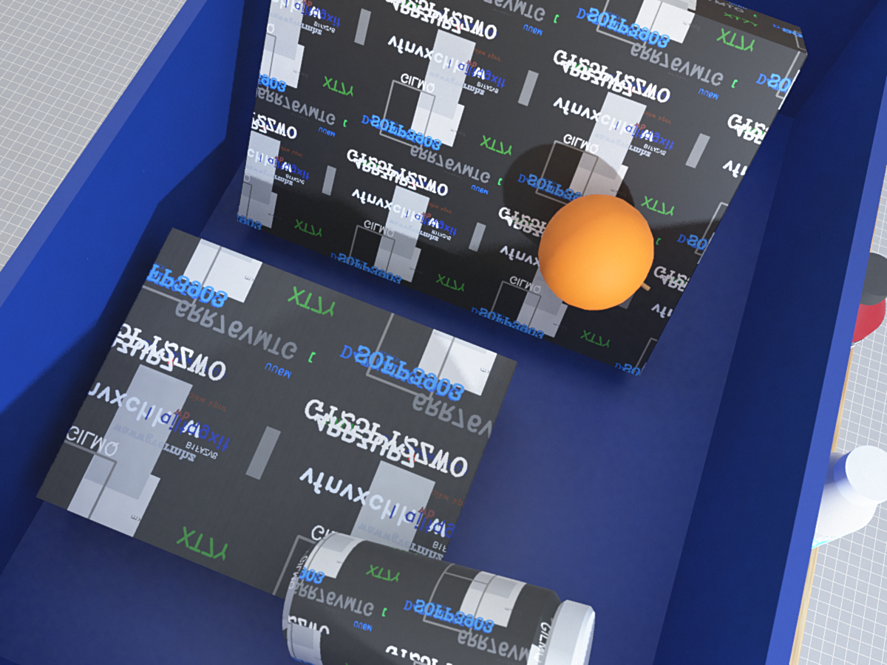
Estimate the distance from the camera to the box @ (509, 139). 0.531 metres
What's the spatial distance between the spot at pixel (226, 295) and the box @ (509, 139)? 0.189 metres
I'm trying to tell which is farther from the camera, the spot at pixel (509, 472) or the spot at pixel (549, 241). the spot at pixel (509, 472)
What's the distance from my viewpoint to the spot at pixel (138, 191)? 0.516 metres
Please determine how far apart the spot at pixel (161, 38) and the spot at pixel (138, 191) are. 0.085 metres
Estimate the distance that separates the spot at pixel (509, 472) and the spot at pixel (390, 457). 0.112 metres
